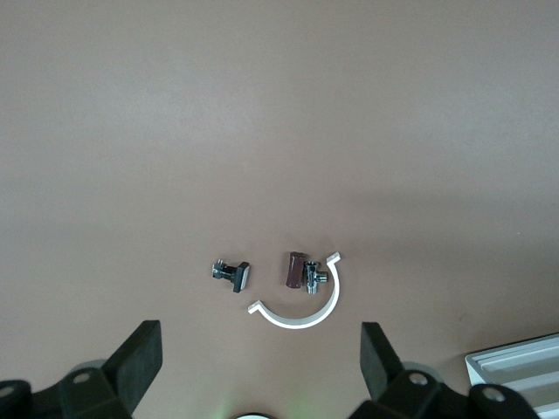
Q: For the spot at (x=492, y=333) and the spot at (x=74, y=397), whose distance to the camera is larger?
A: spot at (x=492, y=333)
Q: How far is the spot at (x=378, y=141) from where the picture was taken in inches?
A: 23.0
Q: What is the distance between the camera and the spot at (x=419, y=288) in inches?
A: 24.9
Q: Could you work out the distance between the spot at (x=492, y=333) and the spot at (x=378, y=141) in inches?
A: 17.0
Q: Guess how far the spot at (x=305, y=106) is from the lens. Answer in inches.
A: 22.8
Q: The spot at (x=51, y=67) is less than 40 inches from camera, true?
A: Yes.
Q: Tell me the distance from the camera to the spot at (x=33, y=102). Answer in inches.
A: 23.3
